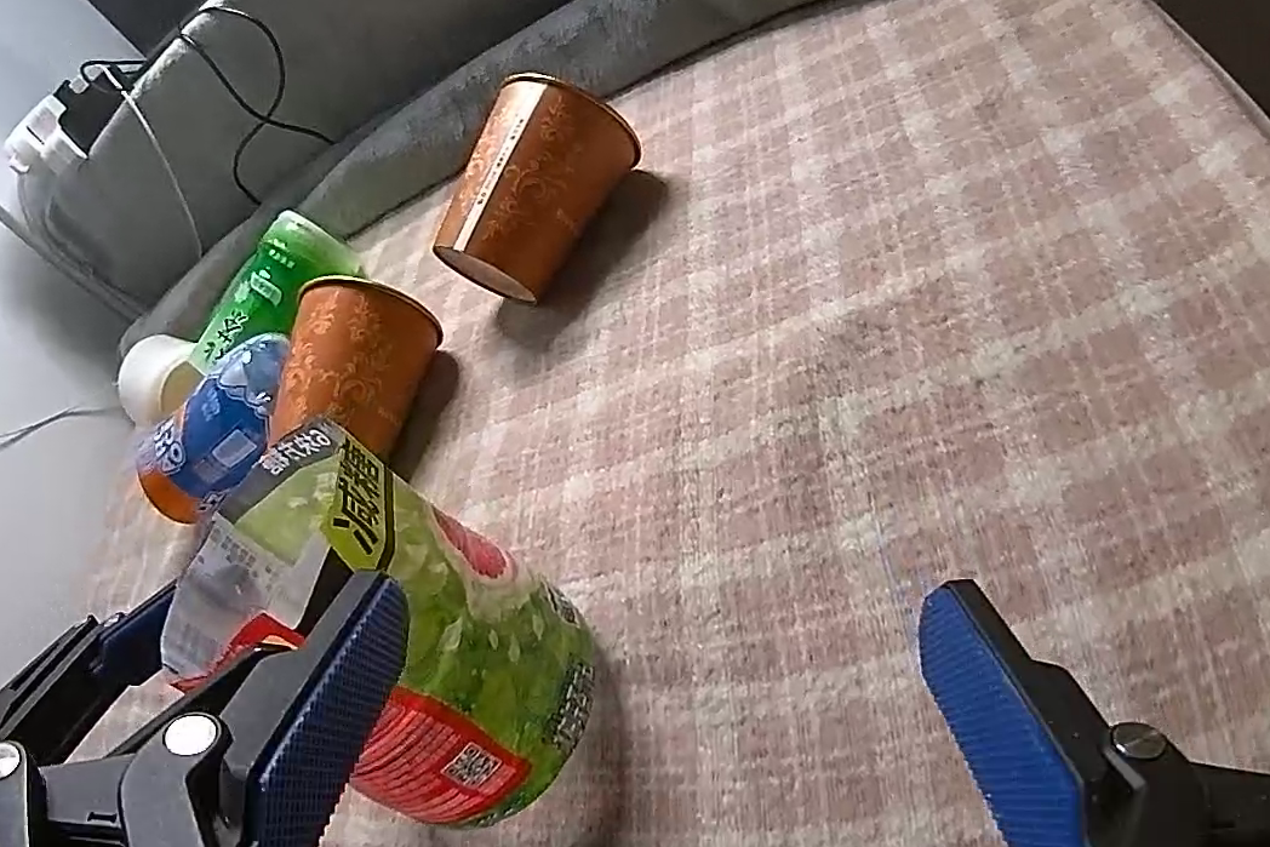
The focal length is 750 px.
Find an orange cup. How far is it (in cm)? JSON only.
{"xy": [548, 158], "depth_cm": 29.6}
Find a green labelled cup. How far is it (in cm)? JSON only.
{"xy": [259, 305], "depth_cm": 40.1}
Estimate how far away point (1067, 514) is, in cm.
16.2
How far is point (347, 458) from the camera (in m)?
0.16
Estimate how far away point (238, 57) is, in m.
0.42
